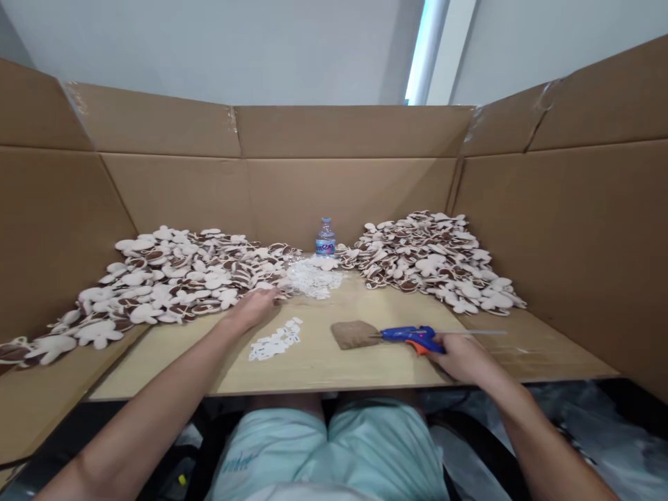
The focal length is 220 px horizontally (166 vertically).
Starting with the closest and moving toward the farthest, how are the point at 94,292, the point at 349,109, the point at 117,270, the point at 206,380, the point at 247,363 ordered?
the point at 206,380, the point at 247,363, the point at 94,292, the point at 117,270, the point at 349,109

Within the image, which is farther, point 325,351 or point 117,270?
point 117,270

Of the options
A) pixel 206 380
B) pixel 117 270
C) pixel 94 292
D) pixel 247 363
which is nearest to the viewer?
pixel 206 380

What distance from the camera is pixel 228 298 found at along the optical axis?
51.0 centimetres

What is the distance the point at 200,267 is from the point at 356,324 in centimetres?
48.6

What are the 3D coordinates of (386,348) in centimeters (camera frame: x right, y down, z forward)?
(9.5, 23.9, 41.3)

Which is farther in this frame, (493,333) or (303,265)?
(303,265)

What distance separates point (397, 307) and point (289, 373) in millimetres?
301

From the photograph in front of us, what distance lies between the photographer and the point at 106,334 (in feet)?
1.248

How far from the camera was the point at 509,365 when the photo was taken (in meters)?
0.393

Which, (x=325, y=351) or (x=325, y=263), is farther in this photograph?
(x=325, y=263)

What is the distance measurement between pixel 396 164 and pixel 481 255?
0.459 metres

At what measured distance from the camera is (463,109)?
65.1 centimetres

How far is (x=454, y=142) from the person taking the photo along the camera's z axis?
71.9 centimetres

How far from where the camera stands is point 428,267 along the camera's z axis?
60.4cm

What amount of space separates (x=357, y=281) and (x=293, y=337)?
28.4 centimetres

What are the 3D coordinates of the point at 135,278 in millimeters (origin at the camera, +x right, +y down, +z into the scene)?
(-499, 93, 515)

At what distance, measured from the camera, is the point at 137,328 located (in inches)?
16.46

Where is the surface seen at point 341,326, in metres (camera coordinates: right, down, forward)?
(0.014, 0.208, 0.457)

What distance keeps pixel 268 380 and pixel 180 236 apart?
584 mm

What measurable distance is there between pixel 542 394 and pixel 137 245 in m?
1.265

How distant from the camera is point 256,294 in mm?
444

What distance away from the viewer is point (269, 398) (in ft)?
1.425
